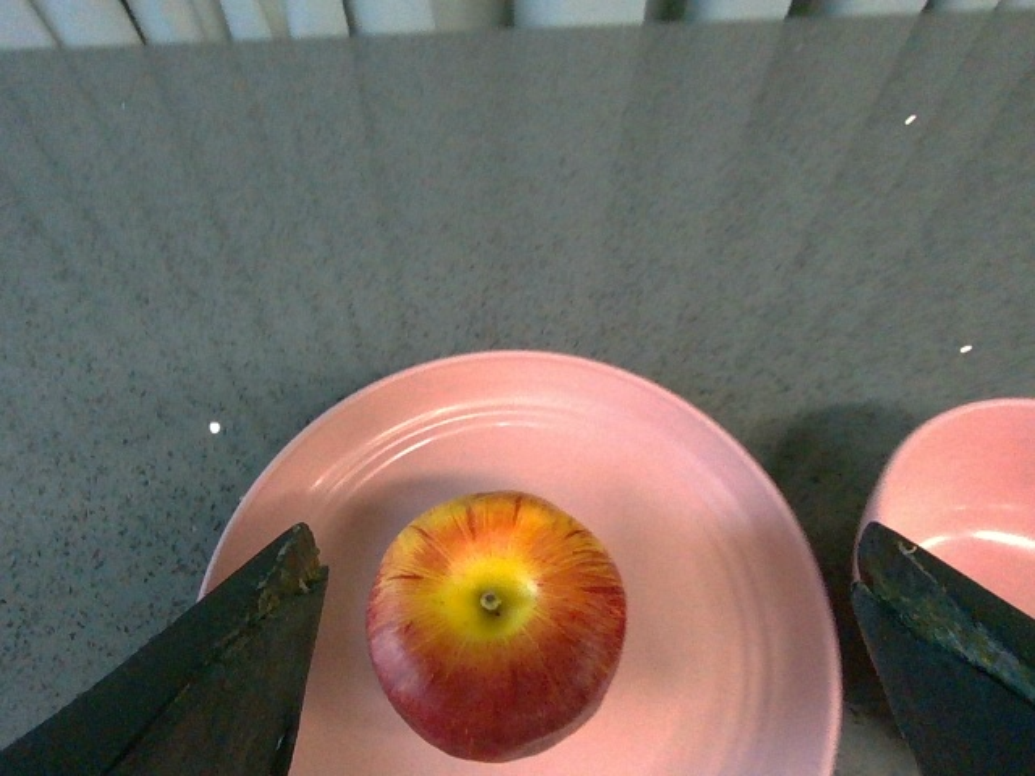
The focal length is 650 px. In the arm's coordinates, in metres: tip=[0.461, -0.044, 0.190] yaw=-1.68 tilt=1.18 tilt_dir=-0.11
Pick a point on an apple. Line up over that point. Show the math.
Apple: at (494, 623)
Going straight down, the gripper lands at: (543, 659)
Offset right in the image ≈ -0.012 m
Offset up in the image ≈ 0.009 m
Image right, in the arm's axes = (cos(yaw), sin(yaw)) = (cos(-1.68), sin(-1.68)) = (-0.109, -0.994)
Image up, in the arm's axes = (-sin(yaw), cos(yaw)) = (0.994, -0.109)
Move = offset right * image right + offset up * image up = -0.012 * (-0.109, -0.994) + 0.009 * (0.994, -0.109) = (0.010, 0.011) m
Goal = tip + move = (0.461, -0.044) + (0.010, 0.011) = (0.471, -0.033) m
Distance to move = sqrt(0.010^2 + 0.011^2) = 0.015 m
Lined up already (within 0.02 m)? 0.015 < 0.02, so yes
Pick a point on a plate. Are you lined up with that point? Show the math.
Plate: at (712, 532)
Going straight down, the gripper lands at: (543, 659)
Offset right in the image ≈ 0.066 m
Offset up in the image ≈ 0.061 m
Image right, in the arm's axes = (cos(yaw), sin(yaw)) = (cos(-1.68), sin(-1.68)) = (-0.109, -0.994)
Image up, in the arm's axes = (-sin(yaw), cos(yaw)) = (0.994, -0.109)
Move = offset right * image right + offset up * image up = 0.066 * (-0.109, -0.994) + 0.061 * (0.994, -0.109) = (0.053, -0.072) m
Goal = tip + move = (0.461, -0.044) + (0.053, -0.072) = (0.514, -0.116) m
Distance to move = sqrt(0.053^2 + (-0.072)^2) = 0.089 m
Lined up (within 0.02 m)? 0.089 >= 0.02, so no
